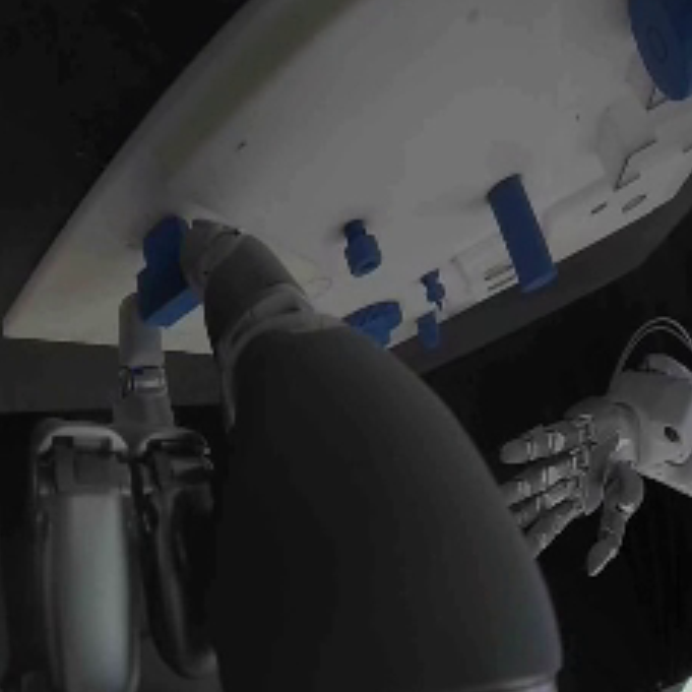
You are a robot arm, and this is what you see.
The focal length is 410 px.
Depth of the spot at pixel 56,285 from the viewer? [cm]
Estimated at 13 cm.
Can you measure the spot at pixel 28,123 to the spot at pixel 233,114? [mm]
Around 56 mm.
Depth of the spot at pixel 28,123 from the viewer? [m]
The spot at pixel 28,123 sits about 0.08 m away.
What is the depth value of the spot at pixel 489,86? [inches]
It's 5 in away.
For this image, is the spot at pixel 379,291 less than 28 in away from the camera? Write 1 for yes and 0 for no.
1
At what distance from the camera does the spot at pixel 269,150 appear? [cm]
Roughly 11 cm from the viewpoint.
